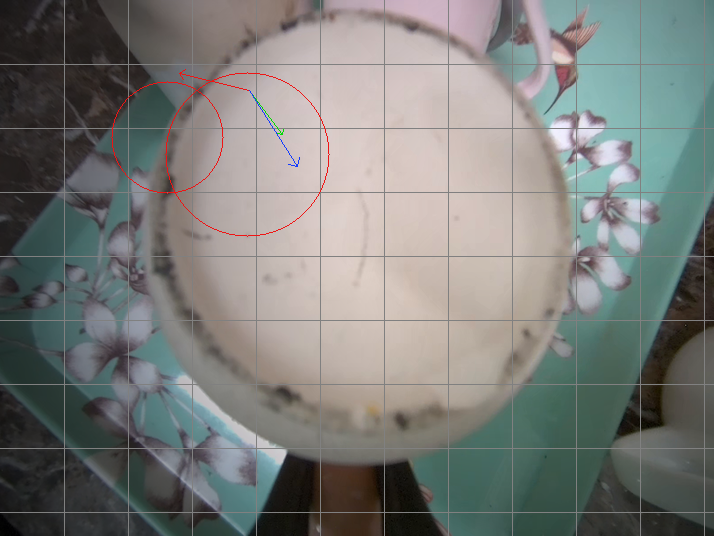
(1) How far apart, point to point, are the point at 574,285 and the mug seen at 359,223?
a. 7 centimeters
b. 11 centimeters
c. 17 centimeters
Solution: c
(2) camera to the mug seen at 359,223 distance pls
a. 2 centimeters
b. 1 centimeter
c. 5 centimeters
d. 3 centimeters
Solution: c
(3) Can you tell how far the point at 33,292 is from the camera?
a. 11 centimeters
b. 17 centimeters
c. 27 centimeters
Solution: b
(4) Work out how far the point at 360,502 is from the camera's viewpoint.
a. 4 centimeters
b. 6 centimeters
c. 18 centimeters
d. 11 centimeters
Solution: b
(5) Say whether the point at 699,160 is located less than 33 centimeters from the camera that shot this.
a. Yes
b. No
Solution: a
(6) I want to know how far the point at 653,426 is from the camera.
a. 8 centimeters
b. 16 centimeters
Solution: b
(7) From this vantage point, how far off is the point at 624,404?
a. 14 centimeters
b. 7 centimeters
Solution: a
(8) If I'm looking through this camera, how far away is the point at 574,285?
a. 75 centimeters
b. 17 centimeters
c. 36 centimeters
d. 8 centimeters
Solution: b
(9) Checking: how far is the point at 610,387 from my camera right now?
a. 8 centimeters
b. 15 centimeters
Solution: b
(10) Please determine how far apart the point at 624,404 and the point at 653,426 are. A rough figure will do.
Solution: 4 centimeters.
